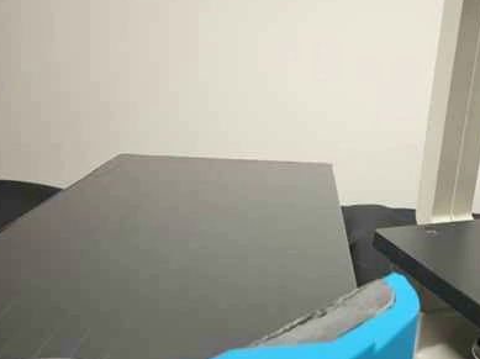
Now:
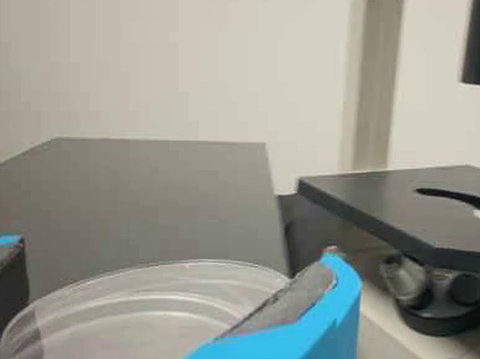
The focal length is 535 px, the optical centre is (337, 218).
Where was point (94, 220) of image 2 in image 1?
[158, 275]
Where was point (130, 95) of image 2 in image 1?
[195, 102]
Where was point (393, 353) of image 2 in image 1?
out of view
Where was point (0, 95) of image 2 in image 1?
[71, 100]
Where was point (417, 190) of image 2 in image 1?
out of view
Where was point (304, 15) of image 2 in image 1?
[374, 21]
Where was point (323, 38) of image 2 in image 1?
[393, 46]
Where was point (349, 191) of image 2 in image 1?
[431, 252]
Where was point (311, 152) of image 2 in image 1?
[375, 163]
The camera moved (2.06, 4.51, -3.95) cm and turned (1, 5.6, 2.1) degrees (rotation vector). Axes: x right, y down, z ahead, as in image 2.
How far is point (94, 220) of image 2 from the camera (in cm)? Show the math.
Match in image 1: (158, 275)
Lens distortion: small
With the camera's turn undone = (158, 275) rotated by (-1, -5.6, -2.1) degrees = (100, 295)
Disparity in y = 295 - 220 = 75 px
Pixels from centre = 295 - 218 = 77 px
Depth = (focal length * move down - pixels from centre * move ahead) / disparity = (535 * 4.51 - 77 * (-3.95)) / 75 = (2412.85 - (-304.15)) / 75 = 2717 / 75 = 36.2 cm
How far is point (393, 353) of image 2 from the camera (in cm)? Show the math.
Match in image 1: out of view, so can't triangulate
Depth: about 37.0 cm
